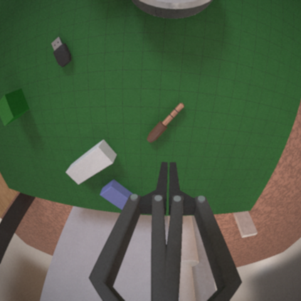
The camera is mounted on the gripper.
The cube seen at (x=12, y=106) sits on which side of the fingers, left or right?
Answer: Left
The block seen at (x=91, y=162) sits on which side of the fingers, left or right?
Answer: Left
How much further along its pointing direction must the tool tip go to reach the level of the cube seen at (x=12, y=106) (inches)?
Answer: 0.5 inches
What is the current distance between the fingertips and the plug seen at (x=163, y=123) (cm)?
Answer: 4.9 centimeters
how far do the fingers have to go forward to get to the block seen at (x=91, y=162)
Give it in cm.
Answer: 2.8 centimeters
